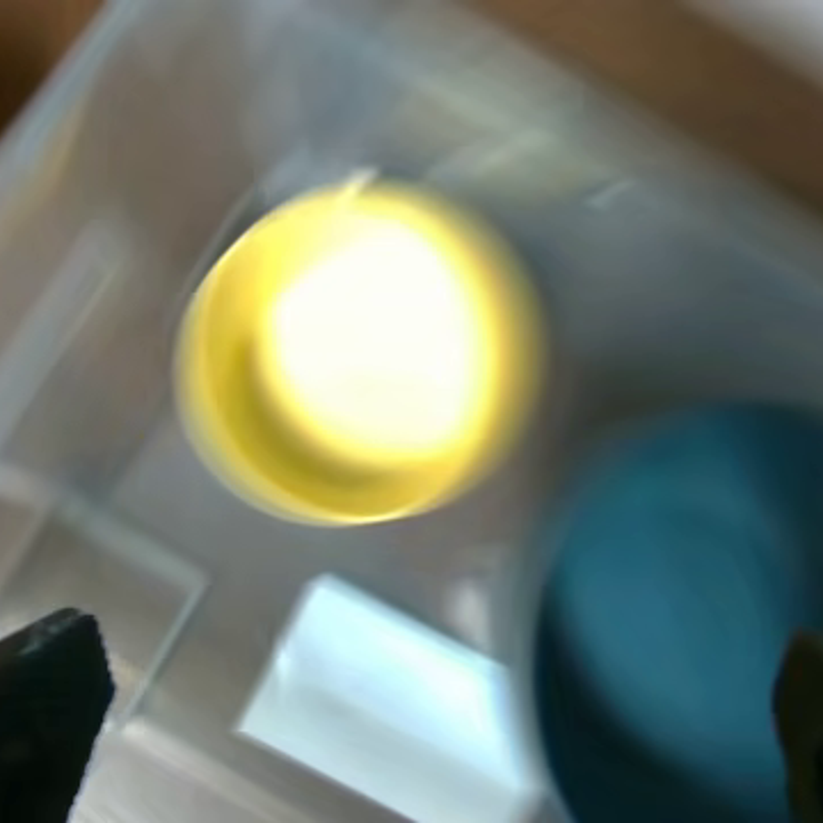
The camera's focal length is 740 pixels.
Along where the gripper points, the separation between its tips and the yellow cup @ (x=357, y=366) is 22.7cm.
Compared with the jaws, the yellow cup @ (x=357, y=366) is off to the left.
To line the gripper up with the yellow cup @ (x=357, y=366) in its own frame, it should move 3.3cm to the left and 4.6cm down.
